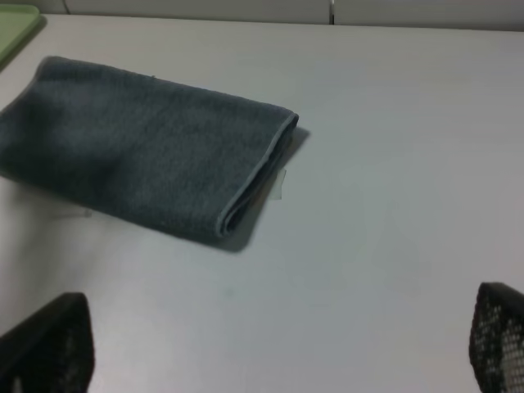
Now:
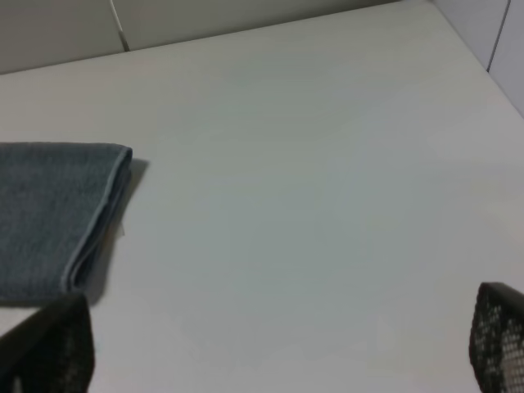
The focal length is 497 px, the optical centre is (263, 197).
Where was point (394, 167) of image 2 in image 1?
out of view
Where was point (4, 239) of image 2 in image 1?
[173, 172]
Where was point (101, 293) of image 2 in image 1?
[246, 243]
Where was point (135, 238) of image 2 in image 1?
[285, 201]
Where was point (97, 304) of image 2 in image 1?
[240, 251]
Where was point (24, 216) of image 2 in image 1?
[194, 156]
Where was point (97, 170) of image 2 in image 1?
[264, 129]
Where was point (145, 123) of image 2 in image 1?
[316, 93]
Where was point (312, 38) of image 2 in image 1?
out of view
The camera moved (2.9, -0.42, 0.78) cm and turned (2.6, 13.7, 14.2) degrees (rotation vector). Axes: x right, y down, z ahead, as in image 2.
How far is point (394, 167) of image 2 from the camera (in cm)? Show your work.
Match in image 1: out of view, so can't triangulate
Depth by eye ≈ 48.5 cm
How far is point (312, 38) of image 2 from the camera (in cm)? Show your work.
Match in image 1: out of view, so can't triangulate
Depth by eye ≈ 63.5 cm
